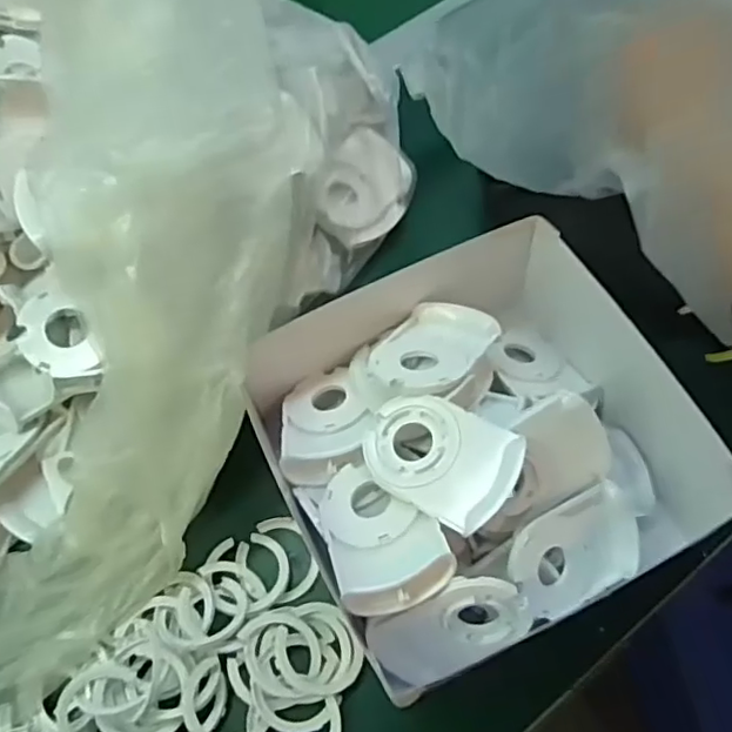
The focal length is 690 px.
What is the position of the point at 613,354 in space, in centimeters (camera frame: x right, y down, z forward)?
(14.4, -0.6, 40.2)

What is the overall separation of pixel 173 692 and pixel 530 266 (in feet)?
1.088

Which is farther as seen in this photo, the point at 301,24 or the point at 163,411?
the point at 301,24

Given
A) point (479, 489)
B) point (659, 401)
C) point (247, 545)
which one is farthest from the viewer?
point (247, 545)

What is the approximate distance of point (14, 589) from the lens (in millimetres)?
407

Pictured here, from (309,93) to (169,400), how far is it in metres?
0.225

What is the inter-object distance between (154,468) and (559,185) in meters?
0.314

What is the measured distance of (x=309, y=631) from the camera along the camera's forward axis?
0.386m

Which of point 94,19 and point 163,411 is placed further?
point 94,19

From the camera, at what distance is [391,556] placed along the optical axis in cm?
34.2

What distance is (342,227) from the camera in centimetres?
49.6

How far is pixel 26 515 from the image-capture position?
16.35 inches

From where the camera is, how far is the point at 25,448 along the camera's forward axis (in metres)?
0.418

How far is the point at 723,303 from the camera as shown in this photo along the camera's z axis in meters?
0.342

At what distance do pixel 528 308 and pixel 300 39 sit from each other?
263mm

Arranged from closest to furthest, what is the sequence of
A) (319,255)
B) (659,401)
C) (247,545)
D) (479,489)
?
(479,489) → (659,401) → (247,545) → (319,255)

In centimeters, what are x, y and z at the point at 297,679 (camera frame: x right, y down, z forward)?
(-3.7, 16.9, 36.6)

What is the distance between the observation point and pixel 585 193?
1.539 feet

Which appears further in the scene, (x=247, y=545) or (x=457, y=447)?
(x=247, y=545)

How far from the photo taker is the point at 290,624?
15.15 inches

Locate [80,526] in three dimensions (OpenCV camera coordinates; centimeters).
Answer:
(-16.2, 9.2, 39.3)

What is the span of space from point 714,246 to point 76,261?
31.7 cm
